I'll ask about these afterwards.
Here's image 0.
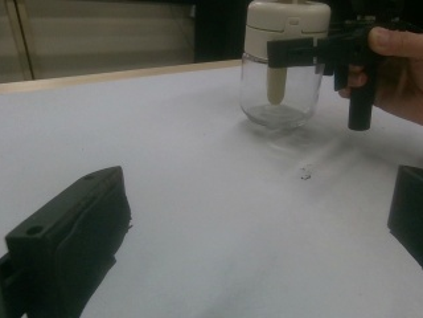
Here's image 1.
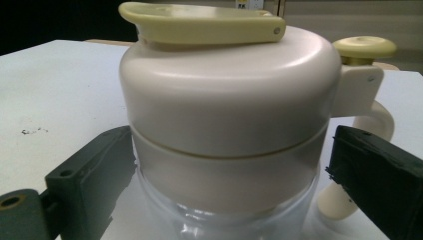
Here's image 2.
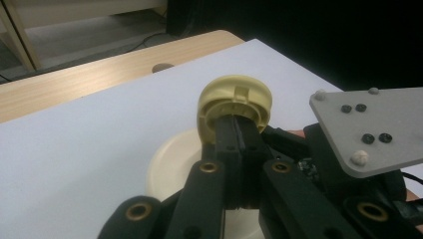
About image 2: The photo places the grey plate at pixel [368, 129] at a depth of 0.096 m.
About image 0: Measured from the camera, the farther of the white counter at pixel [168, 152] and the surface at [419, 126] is the surface at [419, 126].
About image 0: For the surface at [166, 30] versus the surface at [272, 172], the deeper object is the surface at [166, 30].
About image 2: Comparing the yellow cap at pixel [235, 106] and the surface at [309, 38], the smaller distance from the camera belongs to the yellow cap at pixel [235, 106].
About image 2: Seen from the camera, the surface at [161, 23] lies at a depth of 1.931 m.
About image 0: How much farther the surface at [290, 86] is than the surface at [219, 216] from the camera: 0.065 m.
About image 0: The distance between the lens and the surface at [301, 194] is 0.239 m.
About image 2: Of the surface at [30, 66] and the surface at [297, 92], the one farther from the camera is the surface at [30, 66].
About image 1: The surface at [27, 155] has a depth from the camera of 0.204 m.
